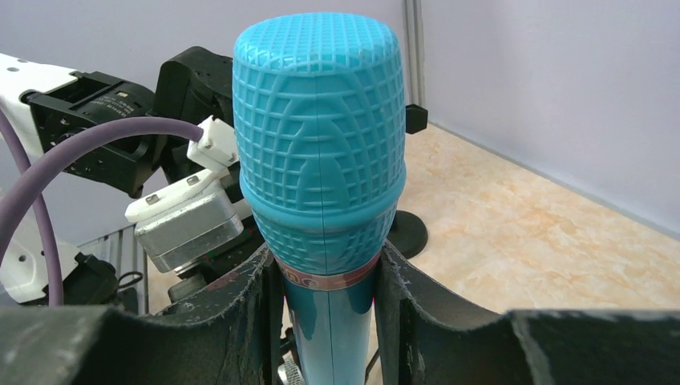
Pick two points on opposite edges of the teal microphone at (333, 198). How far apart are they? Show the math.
Physical size: about 3.9 cm
Opposite edges: (248, 203), (400, 195)
Size in the image = sqrt((400 - 248)^2 + (203 - 195)^2) = 152 px
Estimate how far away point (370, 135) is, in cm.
7.6
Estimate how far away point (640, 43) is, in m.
0.456
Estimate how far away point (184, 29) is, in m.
0.619
